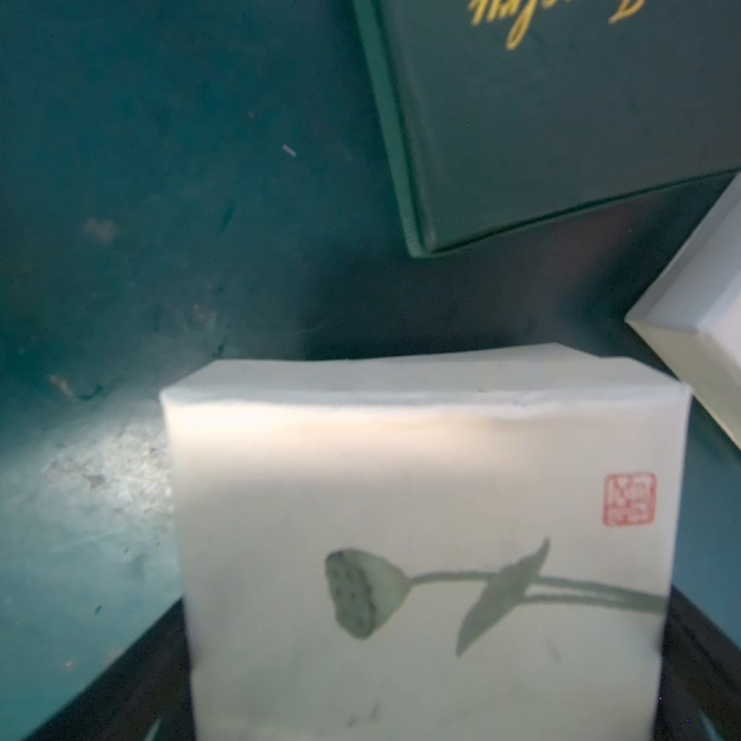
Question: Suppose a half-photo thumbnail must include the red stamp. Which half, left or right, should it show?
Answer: Right.

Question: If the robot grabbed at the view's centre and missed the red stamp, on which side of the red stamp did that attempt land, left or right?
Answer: Left.

